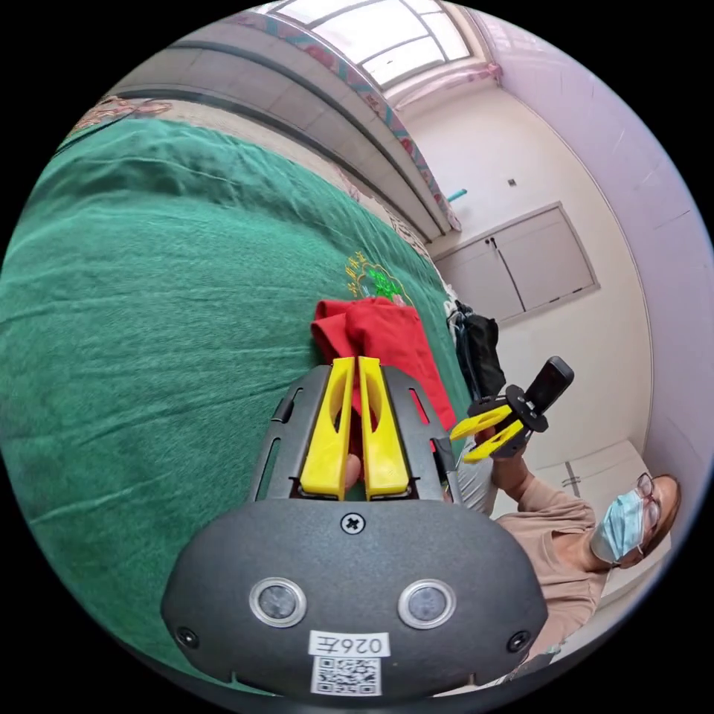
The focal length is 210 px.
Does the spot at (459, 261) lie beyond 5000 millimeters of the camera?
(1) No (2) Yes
1
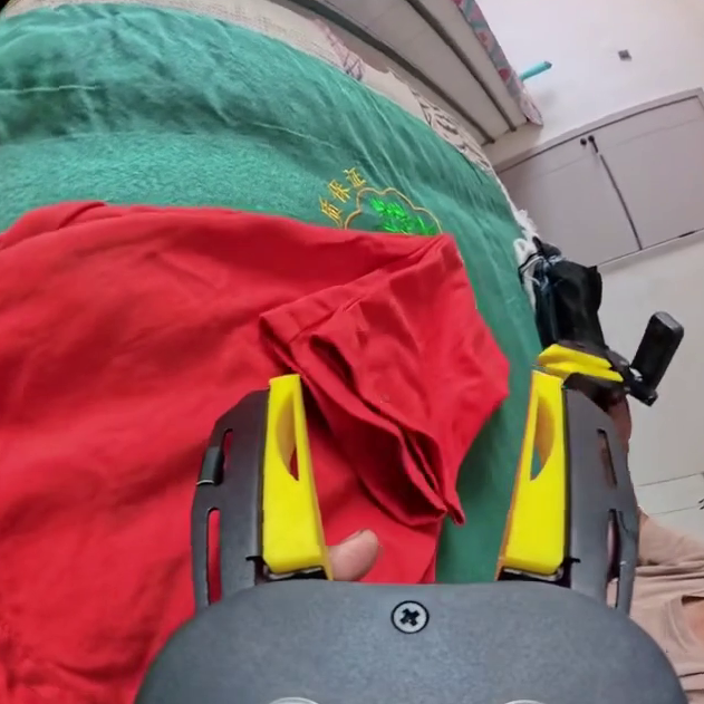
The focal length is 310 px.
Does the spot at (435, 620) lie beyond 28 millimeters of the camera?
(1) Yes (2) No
1
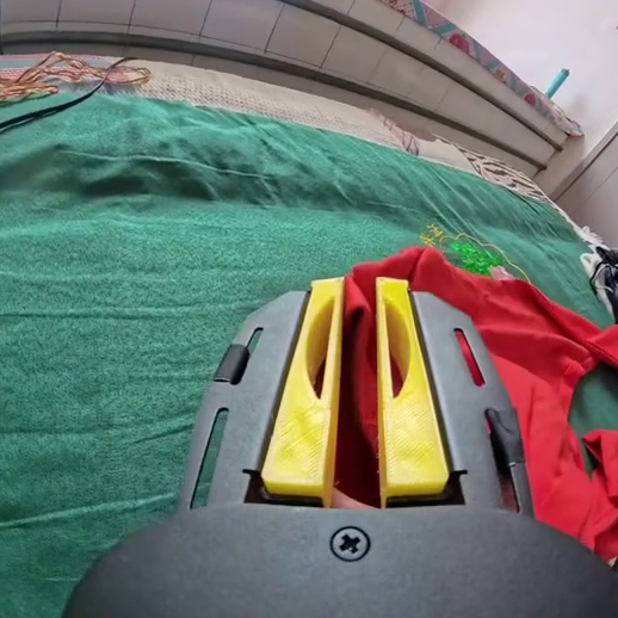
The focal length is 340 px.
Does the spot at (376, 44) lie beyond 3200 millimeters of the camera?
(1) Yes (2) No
2
